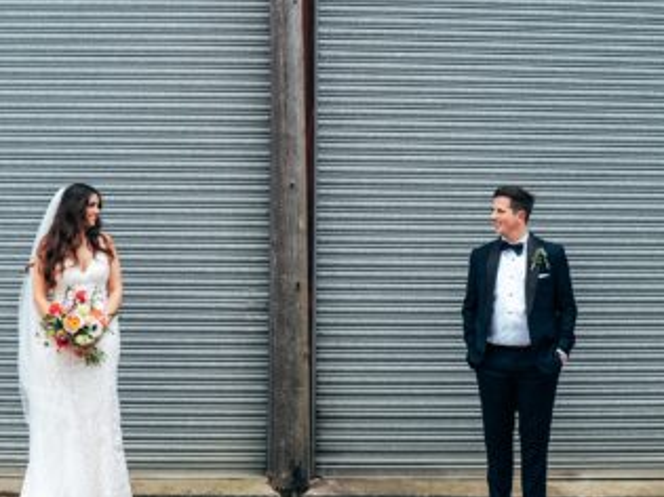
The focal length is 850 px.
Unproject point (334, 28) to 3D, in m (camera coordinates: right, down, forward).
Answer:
(0.01, -1.58, 6.00)

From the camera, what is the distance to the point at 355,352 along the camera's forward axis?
6.18m

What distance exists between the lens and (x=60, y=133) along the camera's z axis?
5.97 metres

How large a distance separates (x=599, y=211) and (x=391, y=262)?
5.14ft

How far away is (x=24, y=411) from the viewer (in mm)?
5742

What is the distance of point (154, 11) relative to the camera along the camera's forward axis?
19.5 ft

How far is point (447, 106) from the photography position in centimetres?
613

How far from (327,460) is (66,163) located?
9.33ft

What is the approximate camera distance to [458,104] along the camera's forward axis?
614 centimetres

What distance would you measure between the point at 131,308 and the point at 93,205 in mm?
1048

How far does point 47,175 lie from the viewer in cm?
599

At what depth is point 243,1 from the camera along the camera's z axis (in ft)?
19.6

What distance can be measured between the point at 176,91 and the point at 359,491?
10.1ft

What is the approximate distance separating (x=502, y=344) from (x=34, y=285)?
9.57 feet

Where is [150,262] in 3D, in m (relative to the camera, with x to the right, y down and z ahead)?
(-1.31, 0.10, 6.04)

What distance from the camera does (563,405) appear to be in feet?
20.9

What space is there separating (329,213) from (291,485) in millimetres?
1886

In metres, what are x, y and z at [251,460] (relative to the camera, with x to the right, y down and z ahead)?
(-0.58, 1.51, 6.16)
